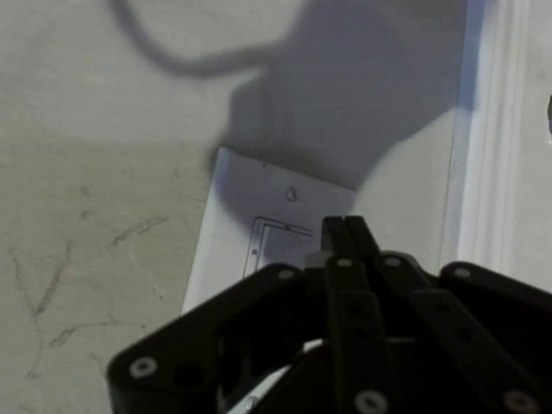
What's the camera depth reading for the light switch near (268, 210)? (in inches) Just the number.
8.4

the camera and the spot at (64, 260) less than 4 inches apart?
No

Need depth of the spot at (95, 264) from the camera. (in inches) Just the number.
6.8

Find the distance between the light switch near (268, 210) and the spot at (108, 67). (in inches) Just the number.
3.9

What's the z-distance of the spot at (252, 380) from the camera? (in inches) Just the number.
4.4

